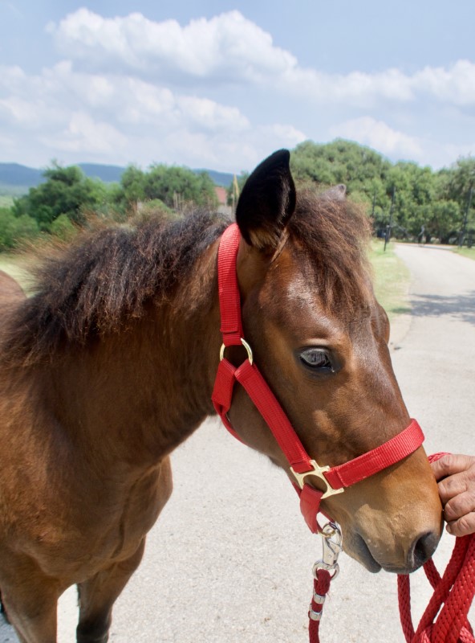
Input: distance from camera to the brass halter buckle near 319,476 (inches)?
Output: 21.8 in or so.
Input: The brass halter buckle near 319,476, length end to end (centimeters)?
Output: It's about 5.8 cm long.
